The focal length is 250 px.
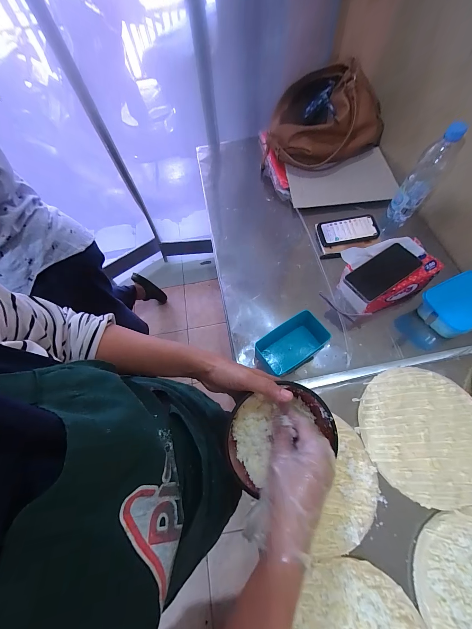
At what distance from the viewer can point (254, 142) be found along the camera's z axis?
91.5 cm

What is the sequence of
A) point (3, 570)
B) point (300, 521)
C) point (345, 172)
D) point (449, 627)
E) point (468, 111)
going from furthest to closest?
point (345, 172) > point (468, 111) > point (449, 627) > point (300, 521) > point (3, 570)

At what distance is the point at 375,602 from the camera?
0.326 metres

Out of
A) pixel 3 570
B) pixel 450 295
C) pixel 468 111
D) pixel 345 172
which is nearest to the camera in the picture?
pixel 3 570

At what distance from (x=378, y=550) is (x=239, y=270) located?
608 millimetres

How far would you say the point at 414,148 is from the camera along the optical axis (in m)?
0.752

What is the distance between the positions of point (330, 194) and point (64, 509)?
97.9 cm

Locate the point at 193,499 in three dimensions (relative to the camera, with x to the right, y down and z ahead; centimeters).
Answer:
(-5.4, 23.3, 31.4)

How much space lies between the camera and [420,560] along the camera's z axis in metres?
0.352

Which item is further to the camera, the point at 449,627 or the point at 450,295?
the point at 450,295

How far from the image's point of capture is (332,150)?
0.754m

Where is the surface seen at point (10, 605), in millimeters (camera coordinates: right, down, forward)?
(-119, 153, 132)

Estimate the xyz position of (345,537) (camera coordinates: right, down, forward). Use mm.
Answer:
(155, 317, 355)

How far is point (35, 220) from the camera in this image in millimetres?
603

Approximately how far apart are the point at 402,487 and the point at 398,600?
0.432 ft

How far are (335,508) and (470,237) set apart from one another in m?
0.739

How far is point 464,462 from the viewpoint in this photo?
382 millimetres

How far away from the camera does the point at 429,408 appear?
416mm

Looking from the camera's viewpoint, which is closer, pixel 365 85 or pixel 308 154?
pixel 365 85

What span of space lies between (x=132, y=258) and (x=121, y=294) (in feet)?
1.711

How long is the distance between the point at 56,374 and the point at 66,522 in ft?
0.319

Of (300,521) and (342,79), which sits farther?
(342,79)

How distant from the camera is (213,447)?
46.7 cm
